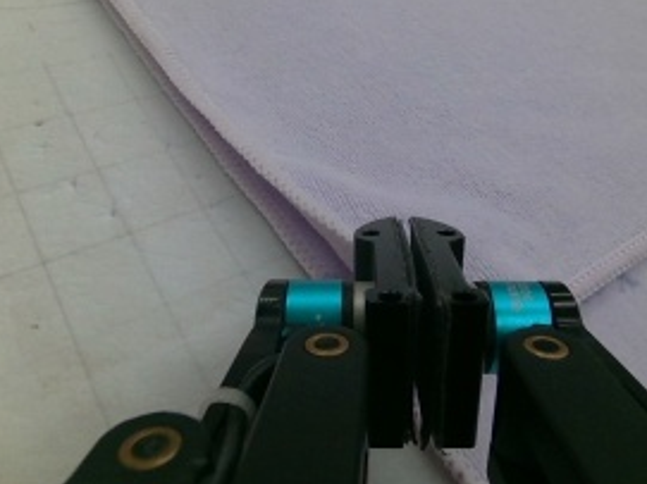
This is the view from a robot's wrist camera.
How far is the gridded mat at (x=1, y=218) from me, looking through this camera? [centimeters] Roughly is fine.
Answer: 13 cm
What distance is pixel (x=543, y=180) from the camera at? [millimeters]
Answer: 172 mm
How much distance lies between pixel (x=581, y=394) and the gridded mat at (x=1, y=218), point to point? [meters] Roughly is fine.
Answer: 0.13 m
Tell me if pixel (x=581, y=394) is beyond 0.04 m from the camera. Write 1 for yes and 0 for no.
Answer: 1
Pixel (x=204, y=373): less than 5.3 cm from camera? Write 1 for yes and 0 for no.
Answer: 0
